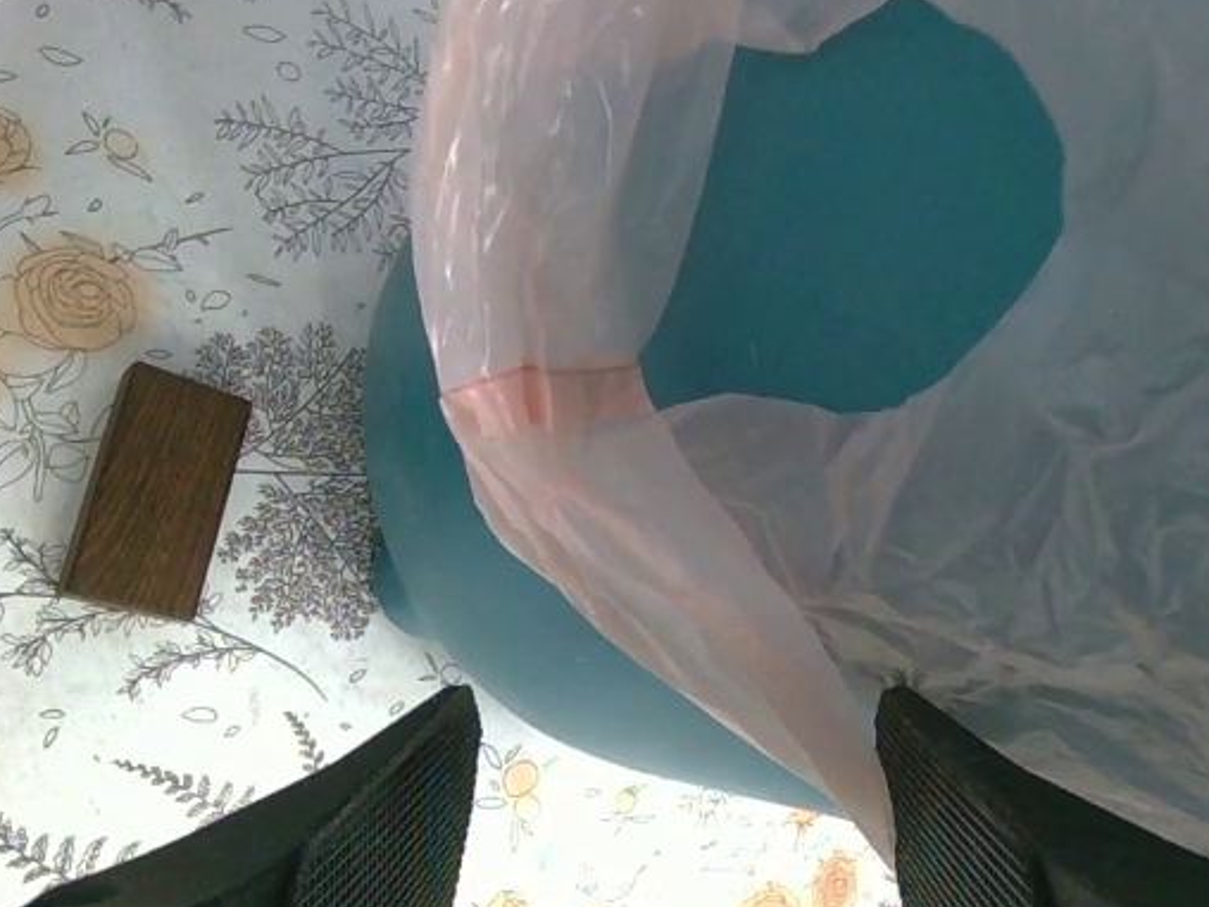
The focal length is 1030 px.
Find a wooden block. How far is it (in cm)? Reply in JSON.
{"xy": [146, 532], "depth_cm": 24.9}
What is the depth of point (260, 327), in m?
0.284
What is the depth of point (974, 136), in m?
0.134
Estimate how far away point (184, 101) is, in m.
0.275
